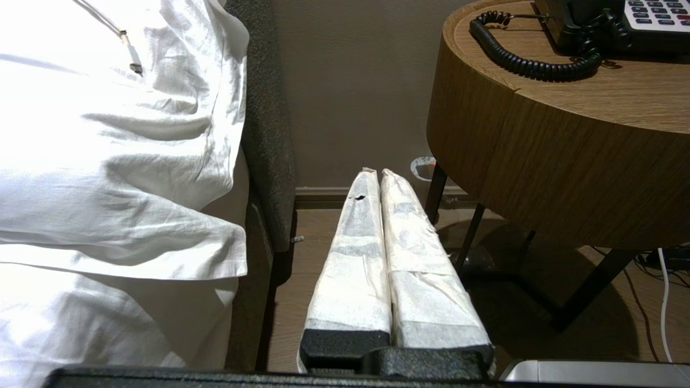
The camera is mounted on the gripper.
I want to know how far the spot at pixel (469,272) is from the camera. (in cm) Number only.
85.2
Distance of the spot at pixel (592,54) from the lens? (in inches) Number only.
15.1
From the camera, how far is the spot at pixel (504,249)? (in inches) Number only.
36.3
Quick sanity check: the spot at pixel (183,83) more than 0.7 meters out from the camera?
nope
